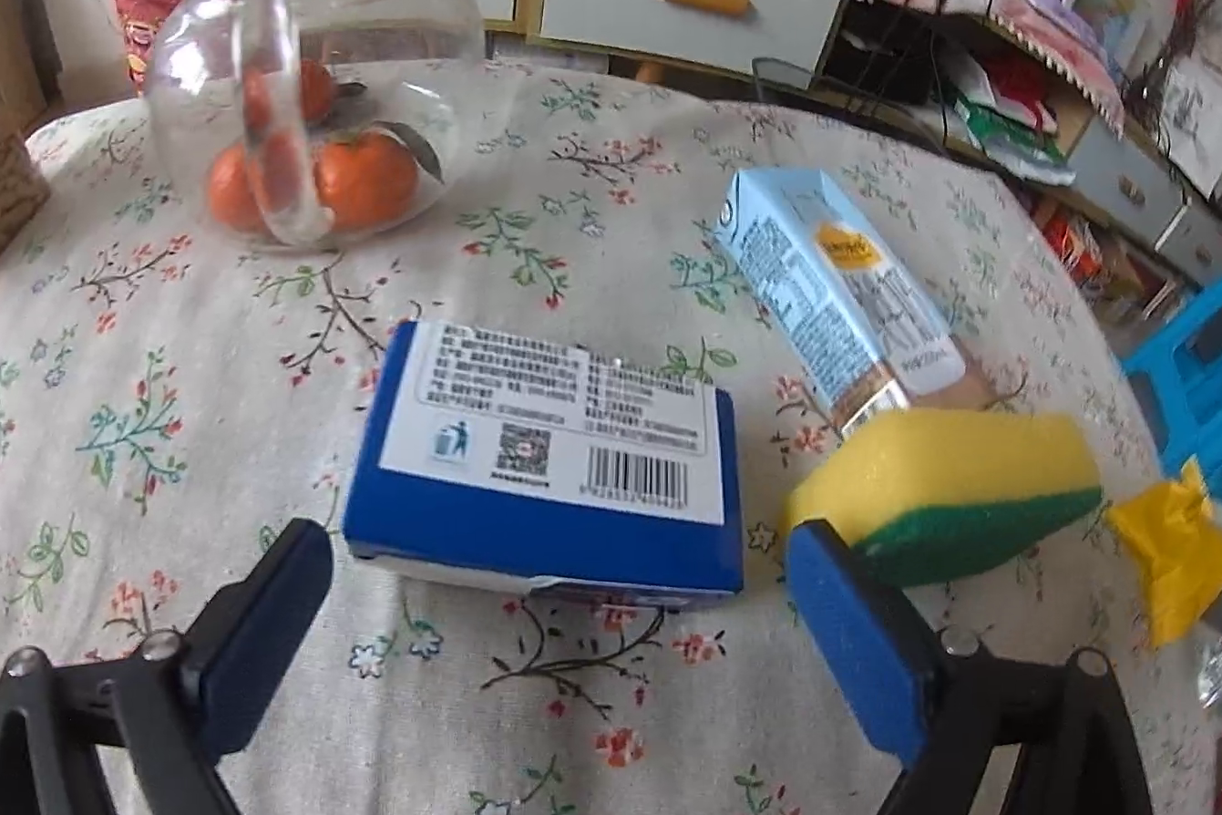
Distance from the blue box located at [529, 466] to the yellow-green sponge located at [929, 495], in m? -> The distance is about 0.086 meters.
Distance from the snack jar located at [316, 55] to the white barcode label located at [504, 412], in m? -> The distance is about 0.111 meters.
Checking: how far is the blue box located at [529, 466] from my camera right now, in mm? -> Around 120 millimeters.
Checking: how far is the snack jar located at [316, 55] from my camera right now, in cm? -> Close to 12.7 centimeters.
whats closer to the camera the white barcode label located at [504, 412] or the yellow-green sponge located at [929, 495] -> That's the yellow-green sponge.
